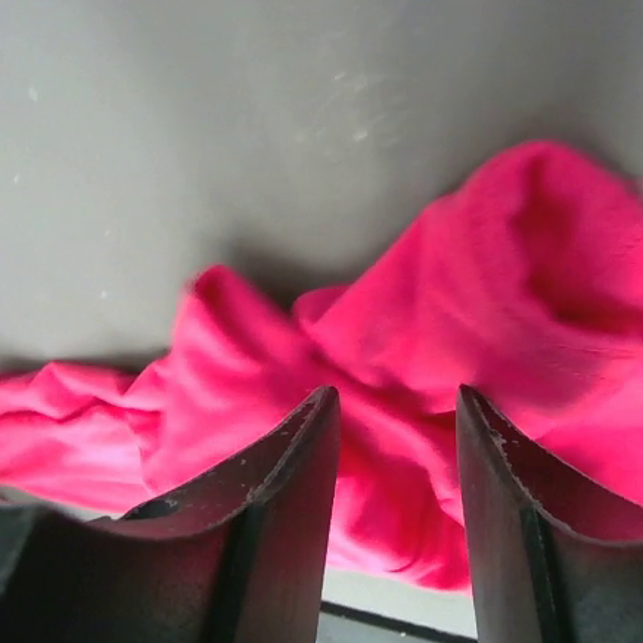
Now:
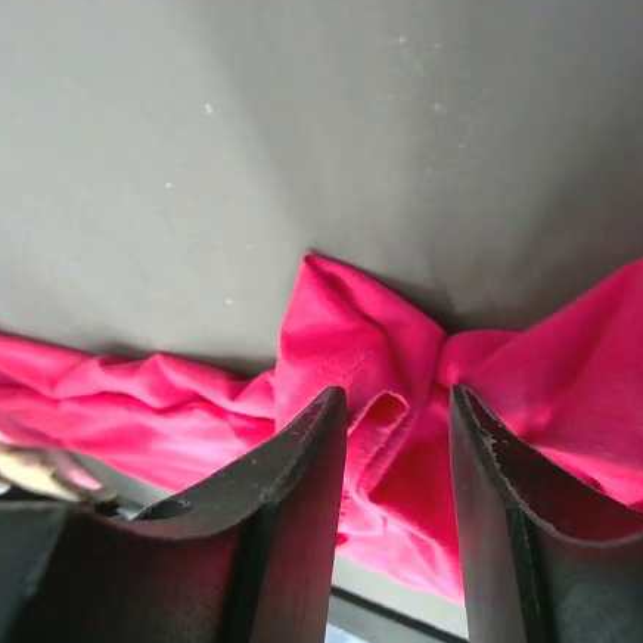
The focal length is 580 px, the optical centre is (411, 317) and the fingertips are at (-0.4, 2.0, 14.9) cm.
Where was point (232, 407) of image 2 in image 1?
[124, 403]
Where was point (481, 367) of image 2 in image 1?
[321, 324]
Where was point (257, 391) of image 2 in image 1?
[145, 383]
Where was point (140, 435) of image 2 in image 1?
[53, 453]
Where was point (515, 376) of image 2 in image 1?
[351, 326]
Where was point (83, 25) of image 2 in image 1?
out of view
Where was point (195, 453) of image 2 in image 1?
[106, 462]
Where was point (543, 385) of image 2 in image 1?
[382, 330]
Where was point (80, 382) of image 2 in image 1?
out of view
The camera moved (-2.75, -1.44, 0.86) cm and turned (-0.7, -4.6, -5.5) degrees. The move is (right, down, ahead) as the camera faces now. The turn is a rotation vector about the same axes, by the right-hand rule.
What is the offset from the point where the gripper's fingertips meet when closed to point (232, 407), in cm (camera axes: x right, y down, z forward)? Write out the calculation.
In image 1: (124, 403)
Lens distortion: small
Without the rotation = (124, 403) rotated by (0.7, 4.6, 5.5) degrees = (174, 368)
Disparity in x = 174 - 232 = -58 px
Pixels from centre = 174 - 411 = -237 px
Depth = (focal length * move right - pixels from centre * move ahead) / disparity = (580 * (-2.75) - (-237) * 0.86) / (-58) = (-1595 - (-203.82)) / (-58) = -1391.18 / (-58) = 24.0 cm
Right of the camera = (x - centre x) * depth / focal length = (232 - 411) * 24.0 / 580 = -7.4 cm
Down from the camera = (y - centre y) * depth / focal length = (407 - 317) * 24.0 / 580 = 3.7 cm
Offset = (right, down, depth) - fingertips = (-7.4, 3.7, 24.0) - (-0.4, 2.0, 14.9) = (-7.0, 1.7, 9.1) cm
Between the fingers? no
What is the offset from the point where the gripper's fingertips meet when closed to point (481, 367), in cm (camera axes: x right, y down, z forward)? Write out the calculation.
In image 1: (321, 324)
Lens distortion: small
Without the rotation = (321, 324) rotated by (0.7, 4.6, 5.5) degrees = (368, 311)
Disparity in x = 368 - 481 = -113 px
Pixels from centre = 368 - 411 = -43 px
Depth = (focal length * move right - pixels from centre * move ahead) / disparity = (580 * (-2.75) - (-43) * 0.86) / (-113) = (-1595 - (-36.98)) / (-113) = -1558.02 / (-113) = 13.8 cm
Right of the camera = (x - centre x) * depth / focal length = (481 - 411) * 13.8 / 580 = 1.7 cm
Down from the camera = (y - centre y) * depth / focal length = (367 - 317) * 13.8 / 580 = 1.2 cm
Offset = (right, down, depth) - fingertips = (1.7, 1.2, 13.8) - (-0.4, 2.0, 14.9) = (2.1, -0.8, -1.1) cm
Between the fingers? maybe
